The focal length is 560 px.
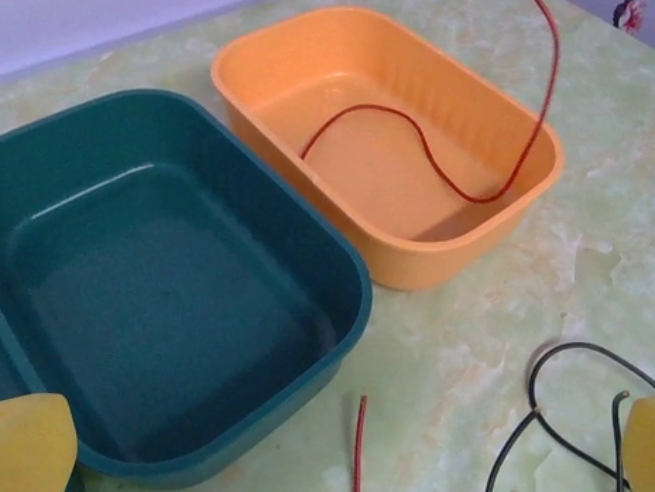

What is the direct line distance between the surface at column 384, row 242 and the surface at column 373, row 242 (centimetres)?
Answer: 1.0 cm
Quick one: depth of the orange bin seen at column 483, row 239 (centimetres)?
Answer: 32.6 cm
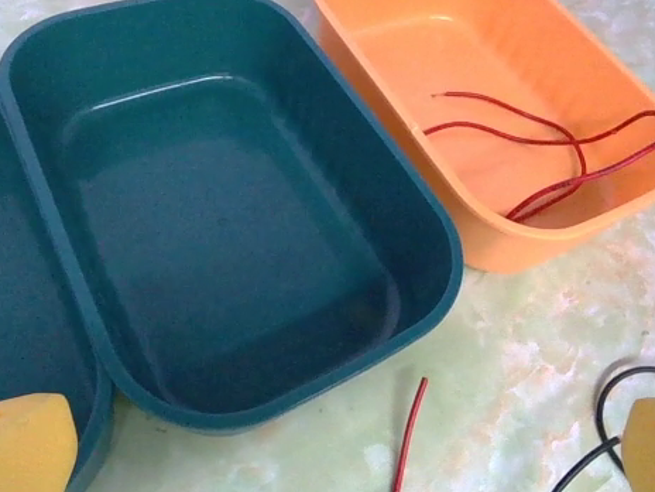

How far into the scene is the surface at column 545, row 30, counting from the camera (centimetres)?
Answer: 37.9 cm
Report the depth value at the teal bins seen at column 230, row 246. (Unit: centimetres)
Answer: 31.1 cm
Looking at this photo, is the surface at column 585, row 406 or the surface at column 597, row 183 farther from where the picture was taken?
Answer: the surface at column 597, row 183
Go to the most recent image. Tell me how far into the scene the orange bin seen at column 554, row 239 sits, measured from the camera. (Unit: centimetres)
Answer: 26.7 cm
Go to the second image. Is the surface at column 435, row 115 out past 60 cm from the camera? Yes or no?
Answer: no
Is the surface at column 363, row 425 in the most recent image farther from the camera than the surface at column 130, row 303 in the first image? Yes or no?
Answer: no
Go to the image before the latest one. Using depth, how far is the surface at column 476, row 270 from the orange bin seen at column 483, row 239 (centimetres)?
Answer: 5.6 cm
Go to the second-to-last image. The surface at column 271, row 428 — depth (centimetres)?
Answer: 28.2 cm
